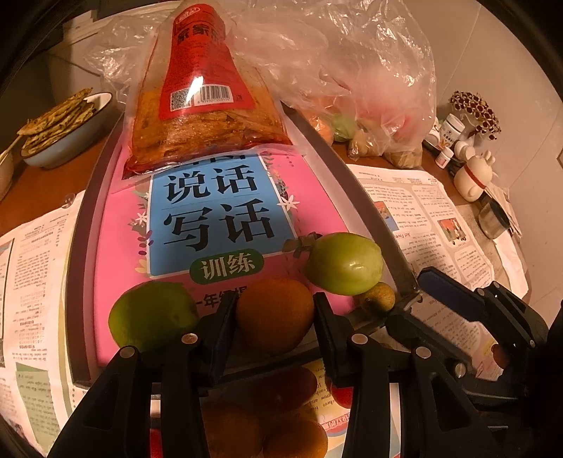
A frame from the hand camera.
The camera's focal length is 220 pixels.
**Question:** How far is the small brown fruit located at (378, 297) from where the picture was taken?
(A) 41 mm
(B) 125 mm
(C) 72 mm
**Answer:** (B) 125 mm

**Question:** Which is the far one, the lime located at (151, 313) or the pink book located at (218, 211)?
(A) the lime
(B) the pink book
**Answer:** (B) the pink book

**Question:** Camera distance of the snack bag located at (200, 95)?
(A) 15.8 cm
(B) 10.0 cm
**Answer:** (A) 15.8 cm

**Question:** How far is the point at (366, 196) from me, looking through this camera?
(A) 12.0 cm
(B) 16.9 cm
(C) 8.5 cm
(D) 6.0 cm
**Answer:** (B) 16.9 cm

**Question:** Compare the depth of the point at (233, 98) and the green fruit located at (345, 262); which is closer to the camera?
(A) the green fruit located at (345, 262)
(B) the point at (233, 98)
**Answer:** (A) the green fruit located at (345, 262)

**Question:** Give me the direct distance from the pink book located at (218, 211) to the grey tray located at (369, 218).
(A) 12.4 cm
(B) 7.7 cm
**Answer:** (A) 12.4 cm

